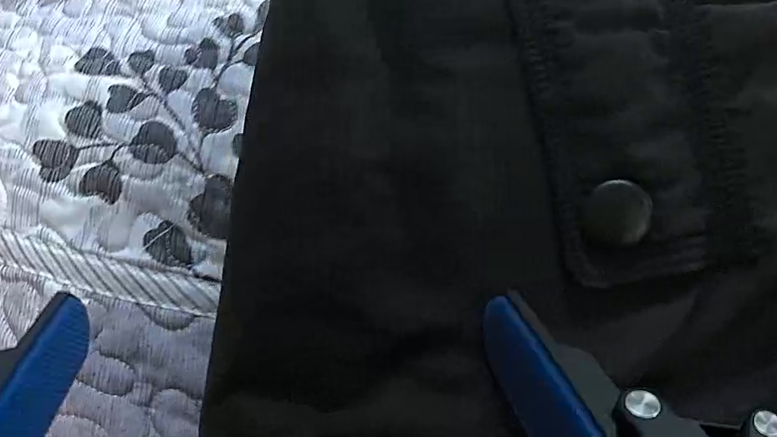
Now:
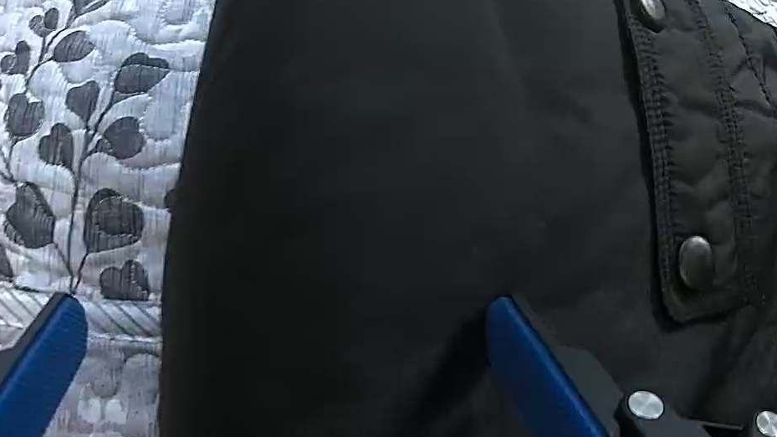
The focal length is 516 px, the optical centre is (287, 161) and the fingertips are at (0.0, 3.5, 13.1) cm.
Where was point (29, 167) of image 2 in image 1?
[222, 161]
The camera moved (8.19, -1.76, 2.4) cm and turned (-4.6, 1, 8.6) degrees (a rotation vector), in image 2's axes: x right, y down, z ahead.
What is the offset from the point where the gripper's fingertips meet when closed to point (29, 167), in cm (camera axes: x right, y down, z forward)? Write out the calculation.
Same point in image 1: (222, 161)
Lens distortion: too large to triangulate
Depth by eye ≈ 21.6 cm
Right of the camera ≈ -11.8 cm
Down from the camera ≈ 0.3 cm
From the fingertips = (right, down, depth) − fingertips = (-11.8, 0.3, 21.6) − (0.0, 3.5, 13.1) = (-11.8, -3.2, 8.5) cm
Is that point where the fingertips would close? no
